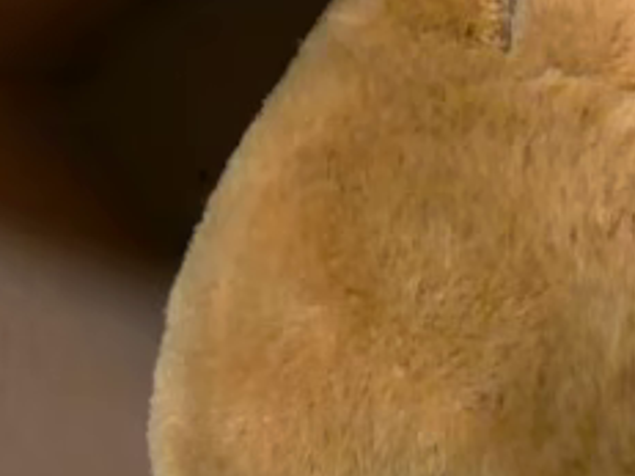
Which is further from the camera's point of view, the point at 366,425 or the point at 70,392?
the point at 70,392

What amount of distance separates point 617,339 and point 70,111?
11.4cm

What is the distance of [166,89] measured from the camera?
15.9 centimetres

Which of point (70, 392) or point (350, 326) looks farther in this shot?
point (70, 392)

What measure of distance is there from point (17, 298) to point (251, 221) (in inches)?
1.34

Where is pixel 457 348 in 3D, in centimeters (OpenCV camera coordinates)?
(1.3, 1.0, 7.9)

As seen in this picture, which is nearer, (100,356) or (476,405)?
(476,405)

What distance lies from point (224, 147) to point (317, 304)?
77mm

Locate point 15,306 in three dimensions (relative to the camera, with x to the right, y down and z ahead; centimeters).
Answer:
(-3.4, 0.8, 10.7)

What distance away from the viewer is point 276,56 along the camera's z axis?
0.154 meters

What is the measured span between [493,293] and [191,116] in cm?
9.2

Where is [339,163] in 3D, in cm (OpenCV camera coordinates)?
(0.2, -0.7, 8.8)

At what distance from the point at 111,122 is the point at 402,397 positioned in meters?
0.099

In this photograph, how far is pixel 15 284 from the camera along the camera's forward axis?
110 millimetres

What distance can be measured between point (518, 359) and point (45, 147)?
9.3 cm

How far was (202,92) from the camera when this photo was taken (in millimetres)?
158

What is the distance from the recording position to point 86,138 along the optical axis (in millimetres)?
160

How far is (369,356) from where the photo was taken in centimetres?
8.3

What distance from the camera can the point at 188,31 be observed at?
0.513 feet

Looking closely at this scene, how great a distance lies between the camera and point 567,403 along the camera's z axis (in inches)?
2.96

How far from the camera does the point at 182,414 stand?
9.4 centimetres
